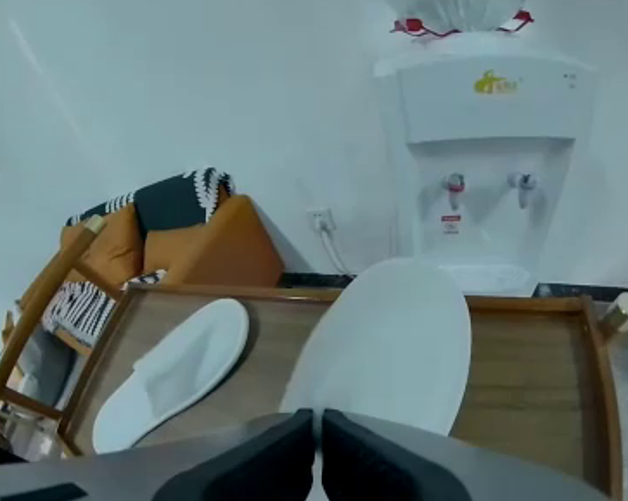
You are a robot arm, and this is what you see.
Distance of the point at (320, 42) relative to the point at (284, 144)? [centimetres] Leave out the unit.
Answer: 29.2
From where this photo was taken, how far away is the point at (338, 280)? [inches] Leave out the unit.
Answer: 43.7
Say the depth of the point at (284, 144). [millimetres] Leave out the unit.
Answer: 741
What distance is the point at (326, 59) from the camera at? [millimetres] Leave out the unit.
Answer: 545
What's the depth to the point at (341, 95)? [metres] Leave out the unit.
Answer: 0.596
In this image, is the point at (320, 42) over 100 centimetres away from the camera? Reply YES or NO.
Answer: NO
